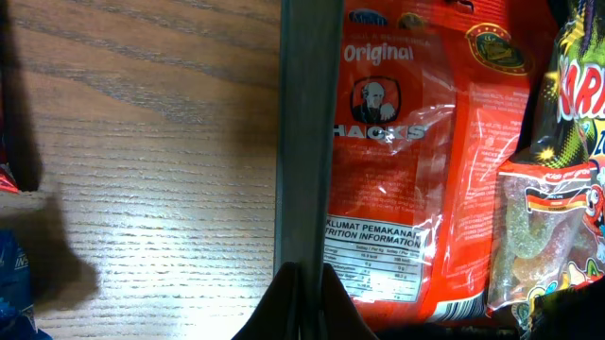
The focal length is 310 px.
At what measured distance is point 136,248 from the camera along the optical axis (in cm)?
13.5

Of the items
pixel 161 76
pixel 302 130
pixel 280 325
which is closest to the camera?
pixel 280 325

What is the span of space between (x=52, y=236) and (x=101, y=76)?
70 mm

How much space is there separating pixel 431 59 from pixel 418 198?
5.0 centimetres

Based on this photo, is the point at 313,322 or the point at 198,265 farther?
the point at 198,265

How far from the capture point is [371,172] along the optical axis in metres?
0.114

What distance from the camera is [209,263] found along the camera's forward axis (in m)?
0.143

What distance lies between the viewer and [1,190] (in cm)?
12.0

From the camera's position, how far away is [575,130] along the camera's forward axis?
0.384 ft

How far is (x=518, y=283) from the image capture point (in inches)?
4.99

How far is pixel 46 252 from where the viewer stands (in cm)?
12.8

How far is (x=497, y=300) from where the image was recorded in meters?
0.127

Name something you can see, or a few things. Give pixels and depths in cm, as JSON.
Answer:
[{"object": "red packet", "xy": [397, 189], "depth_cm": 11.4}]

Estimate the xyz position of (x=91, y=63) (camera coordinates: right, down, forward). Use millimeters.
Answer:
(-84, -42, 119)

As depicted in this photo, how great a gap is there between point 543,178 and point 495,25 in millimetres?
65

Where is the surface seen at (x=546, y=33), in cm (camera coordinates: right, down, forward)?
(9.6, -5.4, 12.0)

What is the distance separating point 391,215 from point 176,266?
0.098 metres

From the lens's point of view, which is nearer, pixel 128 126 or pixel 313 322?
pixel 313 322
